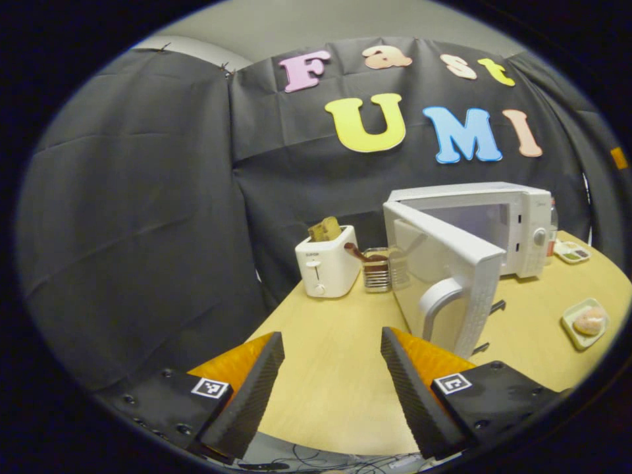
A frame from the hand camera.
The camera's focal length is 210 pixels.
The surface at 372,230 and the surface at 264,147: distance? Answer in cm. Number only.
67.1

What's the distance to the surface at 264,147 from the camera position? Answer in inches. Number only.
35.7

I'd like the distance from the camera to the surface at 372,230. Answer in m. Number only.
0.905

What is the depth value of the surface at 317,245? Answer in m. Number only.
0.581

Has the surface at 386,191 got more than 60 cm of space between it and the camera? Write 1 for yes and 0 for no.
1

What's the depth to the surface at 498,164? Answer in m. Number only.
0.677

